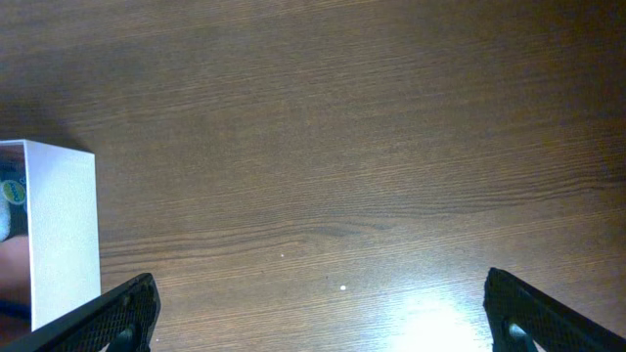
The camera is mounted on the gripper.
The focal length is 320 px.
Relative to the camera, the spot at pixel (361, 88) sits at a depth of 38.1 centimetres.
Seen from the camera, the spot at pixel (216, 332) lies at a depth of 36.0 centimetres.
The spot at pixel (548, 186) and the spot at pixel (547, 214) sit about 3.4 centimetres from each other.
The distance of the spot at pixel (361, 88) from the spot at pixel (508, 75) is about 18.1 centimetres.
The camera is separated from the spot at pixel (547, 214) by 37.4 centimetres.
